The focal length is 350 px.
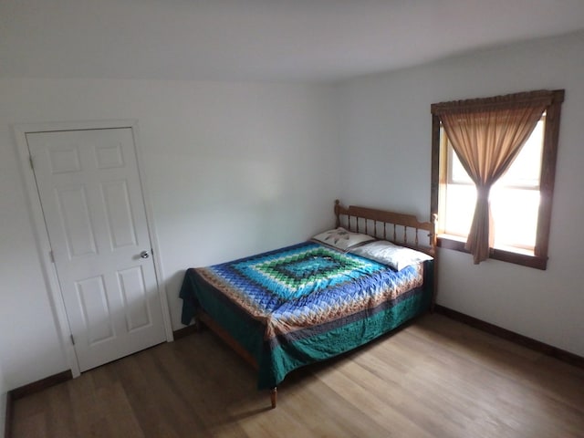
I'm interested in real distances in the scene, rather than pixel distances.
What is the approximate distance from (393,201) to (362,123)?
0.95m

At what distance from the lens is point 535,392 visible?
7.89ft

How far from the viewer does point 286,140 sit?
12.8ft

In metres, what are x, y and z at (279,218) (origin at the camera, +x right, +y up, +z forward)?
(-0.14, 0.01, 3.99)

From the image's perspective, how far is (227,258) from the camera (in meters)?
3.68

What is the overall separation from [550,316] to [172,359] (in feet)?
10.3

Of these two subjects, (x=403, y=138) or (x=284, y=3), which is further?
(x=403, y=138)

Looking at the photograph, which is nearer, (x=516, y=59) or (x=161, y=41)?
(x=161, y=41)

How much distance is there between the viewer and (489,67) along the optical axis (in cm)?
279

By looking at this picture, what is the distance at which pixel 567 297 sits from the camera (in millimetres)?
2629

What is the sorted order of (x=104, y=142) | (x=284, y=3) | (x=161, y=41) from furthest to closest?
(x=104, y=142) > (x=161, y=41) > (x=284, y=3)

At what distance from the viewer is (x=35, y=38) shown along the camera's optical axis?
177 cm

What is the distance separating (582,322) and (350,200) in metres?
2.46

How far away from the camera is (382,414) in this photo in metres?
2.30

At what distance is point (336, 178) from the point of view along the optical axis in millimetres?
4402

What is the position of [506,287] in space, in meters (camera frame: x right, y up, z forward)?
(1.83, -0.59, 2.96)

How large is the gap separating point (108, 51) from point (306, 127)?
2326 millimetres

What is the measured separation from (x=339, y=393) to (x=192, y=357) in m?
1.36

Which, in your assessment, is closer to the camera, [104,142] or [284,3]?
[284,3]

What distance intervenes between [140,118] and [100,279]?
4.67 feet

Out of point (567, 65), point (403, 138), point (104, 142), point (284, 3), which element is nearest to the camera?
point (284, 3)

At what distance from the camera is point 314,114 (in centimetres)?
408

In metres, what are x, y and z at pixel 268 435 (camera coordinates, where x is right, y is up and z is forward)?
(-0.15, -1.37, 2.20)
